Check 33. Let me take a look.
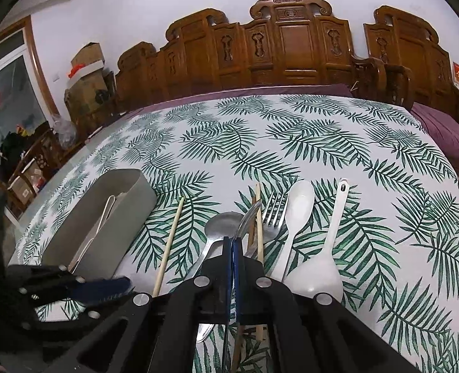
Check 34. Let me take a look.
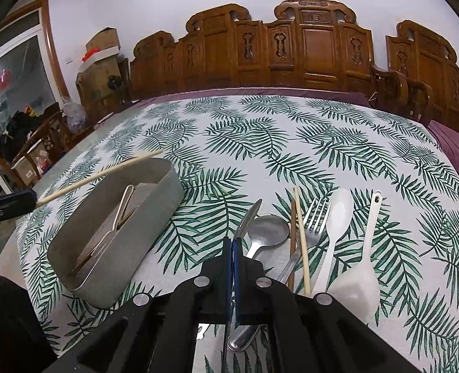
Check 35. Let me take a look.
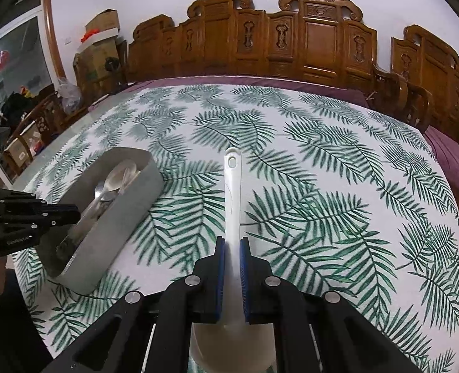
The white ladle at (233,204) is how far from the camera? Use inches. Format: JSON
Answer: {"estimate_in": 5.7}
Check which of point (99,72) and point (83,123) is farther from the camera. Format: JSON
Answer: {"estimate": "point (99,72)"}
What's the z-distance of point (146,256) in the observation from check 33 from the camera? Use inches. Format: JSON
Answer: {"estimate_in": 8.3}
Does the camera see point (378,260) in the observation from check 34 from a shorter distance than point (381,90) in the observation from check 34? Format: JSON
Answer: {"estimate": true}
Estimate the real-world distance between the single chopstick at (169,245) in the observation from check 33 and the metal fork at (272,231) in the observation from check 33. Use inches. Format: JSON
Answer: {"estimate_in": 4.9}
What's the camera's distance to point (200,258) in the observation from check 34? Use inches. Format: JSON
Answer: {"estimate_in": 7.7}
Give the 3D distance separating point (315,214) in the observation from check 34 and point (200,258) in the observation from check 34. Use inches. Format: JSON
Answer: {"estimate_in": 5.6}
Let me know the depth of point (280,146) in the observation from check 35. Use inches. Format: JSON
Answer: {"estimate_in": 12.5}
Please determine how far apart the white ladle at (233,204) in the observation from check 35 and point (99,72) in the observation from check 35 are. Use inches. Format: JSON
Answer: {"estimate_in": 81.6}
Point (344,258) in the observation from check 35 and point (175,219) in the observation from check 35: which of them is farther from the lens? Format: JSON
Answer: {"estimate": "point (175,219) in the observation from check 35"}
